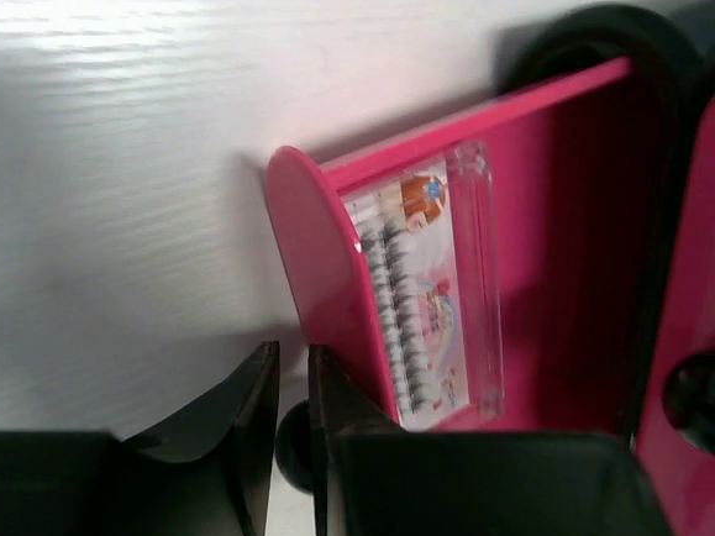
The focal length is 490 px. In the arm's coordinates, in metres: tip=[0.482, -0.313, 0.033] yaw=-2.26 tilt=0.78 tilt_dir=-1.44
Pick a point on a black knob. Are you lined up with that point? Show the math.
Black knob: at (688, 390)
Where the gripper would land if lowered straight down: (274, 340)
Error right in the picture ≈ 0.086 m
Error up in the picture ≈ -0.004 m
Picture right, in the arm's axes = (cos(yaw), sin(yaw)) = (cos(-2.26), sin(-2.26)) = (-0.636, -0.772)
Picture up, in the arm's axes = (-sin(yaw), cos(yaw)) = (0.772, -0.636)
Move = error right · picture right + error up · picture up = 0.086 · (-0.636, -0.772) + (-0.004) · (0.772, -0.636) = (-0.058, -0.064) m
Target = tip + move = (0.482, -0.313) + (-0.058, -0.064) = (0.424, -0.377) m
Length of the move = √((-0.058)² + (-0.064)²) = 0.086 m
Lined up (within 0.02 m)? 0.086 ≥ 0.02, so no
